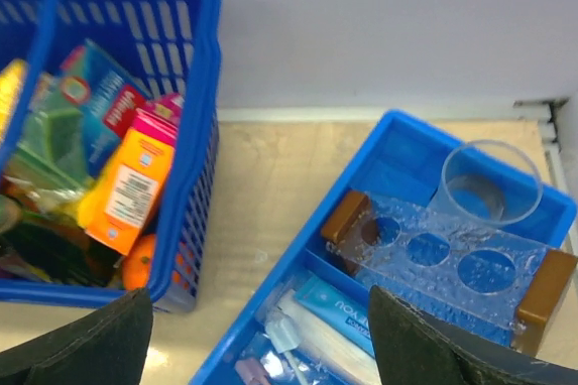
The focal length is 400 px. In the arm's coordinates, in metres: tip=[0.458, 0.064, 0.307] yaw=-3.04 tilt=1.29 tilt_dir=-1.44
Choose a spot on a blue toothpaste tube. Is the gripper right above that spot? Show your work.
Blue toothpaste tube: pixel (317, 296)
Spot straight below the gripper: (284, 373)
Error right in the picture ≈ 0.036 m
Error up in the picture ≈ 0.074 m
Picture right, in the arm's axes = (cos(yaw), sin(yaw)) = (cos(-3.04), sin(-3.04)) = (-0.995, -0.101)
Picture up, in the arm's axes = (-sin(yaw), cos(yaw)) = (0.101, -0.995)
Move = error right × picture right + error up × picture up = 0.036 × (-0.995, -0.101) + 0.074 × (0.101, -0.995) = (-0.028, -0.077) m
Target = tip + move = (0.458, 0.064) + (-0.028, -0.077) = (0.430, -0.013) m
Length of the move = √((-0.028)² + (-0.077)²) = 0.082 m
Lined up (within 0.02 m)? 0.082 ≥ 0.02, so no
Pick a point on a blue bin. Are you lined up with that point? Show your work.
Blue bin: pixel (164, 39)
Spot straight below the gripper: (284, 373)
Error right in the picture ≈ -0.105 m
Error up in the picture ≈ 0.293 m
Picture right, in the arm's axes = (cos(yaw), sin(yaw)) = (cos(-3.04), sin(-3.04)) = (-0.995, -0.101)
Picture up, in the arm's axes = (-sin(yaw), cos(yaw)) = (0.101, -0.995)
Move = error right × picture right + error up × picture up = -0.105 × (-0.995, -0.101) + 0.293 × (0.101, -0.995) = (0.134, -0.281) m
Target = tip + move = (0.458, 0.064) + (0.134, -0.281) = (0.592, -0.217) m
Length of the move = √(0.134² + (-0.281)²) = 0.311 m
Lined up (within 0.02 m)? 0.311 ≥ 0.02, so no
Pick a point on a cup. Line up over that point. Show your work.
Cup: pixel (491, 186)
Spot straight below the gripper: (284, 373)
Error right in the picture ≈ 0.208 m
Error up in the picture ≈ 0.168 m
Picture right, in the arm's axes = (cos(yaw), sin(yaw)) = (cos(-3.04), sin(-3.04)) = (-0.995, -0.101)
Picture up, in the arm's axes = (-sin(yaw), cos(yaw)) = (0.101, -0.995)
Move = error right × picture right + error up × picture up = 0.208 × (-0.995, -0.101) + 0.168 × (0.101, -0.995) = (-0.190, -0.188) m
Target = tip + move = (0.458, 0.064) + (-0.190, -0.188) = (0.268, -0.124) m
Length of the move = √((-0.190)² + (-0.188)²) = 0.267 m
Lined up before moving (within 0.02 m)? 0.267 ≥ 0.02, so no
